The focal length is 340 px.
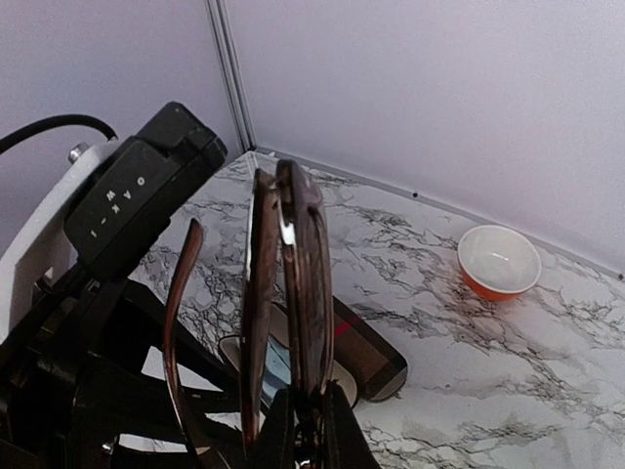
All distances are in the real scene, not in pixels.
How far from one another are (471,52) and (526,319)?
14.64 inches

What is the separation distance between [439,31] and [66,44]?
1.976 feet

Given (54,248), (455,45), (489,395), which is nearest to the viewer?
(54,248)

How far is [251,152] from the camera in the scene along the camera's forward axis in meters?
0.775

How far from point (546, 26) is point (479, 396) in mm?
457

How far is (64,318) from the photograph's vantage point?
10.0cm

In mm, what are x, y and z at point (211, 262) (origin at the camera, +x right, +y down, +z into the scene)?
(-149, 48, 522)

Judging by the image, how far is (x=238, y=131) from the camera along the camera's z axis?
0.808 meters

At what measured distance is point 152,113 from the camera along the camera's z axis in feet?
2.009

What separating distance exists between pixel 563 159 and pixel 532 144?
0.178 feet

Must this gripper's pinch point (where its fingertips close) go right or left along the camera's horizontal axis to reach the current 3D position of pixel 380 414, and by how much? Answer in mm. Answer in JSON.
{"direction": "right", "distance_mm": 79}

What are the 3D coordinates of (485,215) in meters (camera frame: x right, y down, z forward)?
(0.315, -0.029, 0.529)

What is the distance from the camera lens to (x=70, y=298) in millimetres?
110

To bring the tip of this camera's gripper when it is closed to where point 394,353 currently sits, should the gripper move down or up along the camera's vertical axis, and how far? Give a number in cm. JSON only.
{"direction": "down", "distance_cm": 7.6}

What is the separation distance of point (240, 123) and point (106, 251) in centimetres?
76.8

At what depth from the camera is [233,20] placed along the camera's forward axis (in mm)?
619

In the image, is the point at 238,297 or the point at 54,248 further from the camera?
the point at 238,297

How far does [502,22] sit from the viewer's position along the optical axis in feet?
1.093

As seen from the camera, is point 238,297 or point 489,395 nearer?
point 489,395

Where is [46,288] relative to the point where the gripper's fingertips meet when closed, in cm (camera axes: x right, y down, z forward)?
(-9.9, -3.0, 0.7)

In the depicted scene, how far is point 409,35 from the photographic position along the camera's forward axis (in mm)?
433

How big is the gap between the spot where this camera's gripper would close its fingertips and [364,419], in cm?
27.3

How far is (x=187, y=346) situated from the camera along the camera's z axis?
0.135m

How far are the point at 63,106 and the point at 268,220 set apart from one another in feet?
1.968

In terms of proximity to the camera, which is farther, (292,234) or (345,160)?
(345,160)

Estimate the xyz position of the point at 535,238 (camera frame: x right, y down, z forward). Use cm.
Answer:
(38.3, 1.1, 46.9)

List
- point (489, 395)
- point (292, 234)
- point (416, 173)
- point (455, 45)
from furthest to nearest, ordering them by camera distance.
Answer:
point (416, 173) → point (455, 45) → point (489, 395) → point (292, 234)
